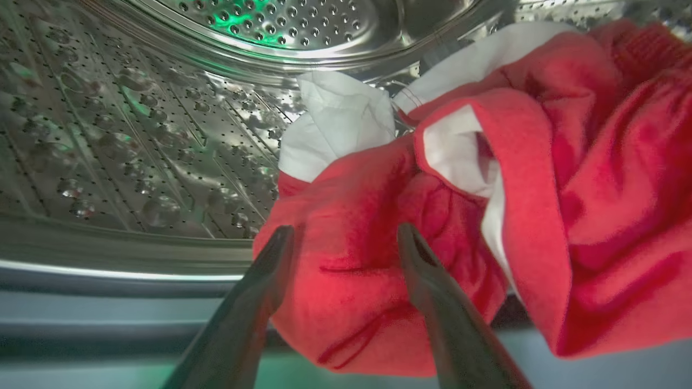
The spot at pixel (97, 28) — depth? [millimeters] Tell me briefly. Roughly 263 millimeters.
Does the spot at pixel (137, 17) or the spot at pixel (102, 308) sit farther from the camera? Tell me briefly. It would be the spot at pixel (137, 17).
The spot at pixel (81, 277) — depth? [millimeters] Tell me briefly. 116 millimeters or so.
